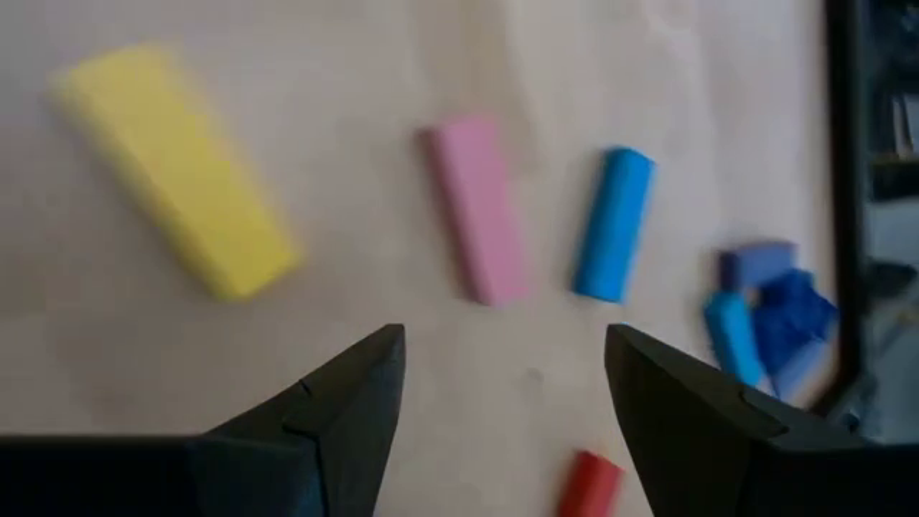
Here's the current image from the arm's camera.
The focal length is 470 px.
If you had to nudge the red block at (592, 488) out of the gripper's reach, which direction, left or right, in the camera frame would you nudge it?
right
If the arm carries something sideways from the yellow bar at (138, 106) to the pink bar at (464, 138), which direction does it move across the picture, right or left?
right
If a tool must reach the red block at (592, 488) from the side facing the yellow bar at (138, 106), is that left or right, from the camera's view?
left
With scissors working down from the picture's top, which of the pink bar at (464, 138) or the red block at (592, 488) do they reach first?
the pink bar
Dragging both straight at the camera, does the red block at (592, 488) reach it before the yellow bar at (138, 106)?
no
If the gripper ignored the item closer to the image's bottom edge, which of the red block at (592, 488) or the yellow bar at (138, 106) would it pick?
the yellow bar
